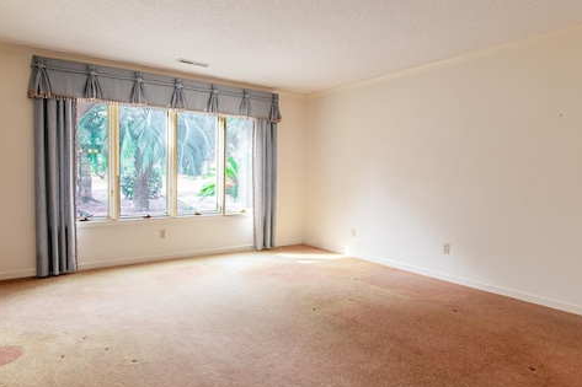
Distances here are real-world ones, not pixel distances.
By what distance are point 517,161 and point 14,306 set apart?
4.94 meters

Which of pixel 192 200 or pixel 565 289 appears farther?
pixel 192 200

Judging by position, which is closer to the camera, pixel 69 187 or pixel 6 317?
pixel 6 317

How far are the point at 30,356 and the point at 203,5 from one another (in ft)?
9.21

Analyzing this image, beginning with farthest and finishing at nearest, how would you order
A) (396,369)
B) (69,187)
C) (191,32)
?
(69,187), (191,32), (396,369)

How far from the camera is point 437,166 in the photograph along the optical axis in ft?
15.0

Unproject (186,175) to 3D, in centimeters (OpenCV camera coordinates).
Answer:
(-149, -26, 509)

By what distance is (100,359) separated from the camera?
2.30 m

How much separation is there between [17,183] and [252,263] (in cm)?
293

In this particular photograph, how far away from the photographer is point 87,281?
3.82 metres

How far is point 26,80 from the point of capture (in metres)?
3.76

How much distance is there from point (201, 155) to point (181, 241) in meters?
1.26

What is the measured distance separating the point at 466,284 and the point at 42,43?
521cm

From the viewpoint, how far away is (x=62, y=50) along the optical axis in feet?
12.6

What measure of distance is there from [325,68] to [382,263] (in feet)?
8.75

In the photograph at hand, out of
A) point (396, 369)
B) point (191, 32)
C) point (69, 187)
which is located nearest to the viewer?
point (396, 369)

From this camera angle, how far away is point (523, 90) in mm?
3871

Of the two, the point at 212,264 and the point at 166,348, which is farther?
the point at 212,264

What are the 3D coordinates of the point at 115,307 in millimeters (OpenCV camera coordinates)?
(-1581, 1024, 3163)

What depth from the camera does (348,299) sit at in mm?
3718

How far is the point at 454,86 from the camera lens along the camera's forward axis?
14.4ft

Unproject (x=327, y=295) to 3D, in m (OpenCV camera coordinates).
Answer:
(0.35, 1.03, 3.80)

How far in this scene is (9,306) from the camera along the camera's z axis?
120 inches
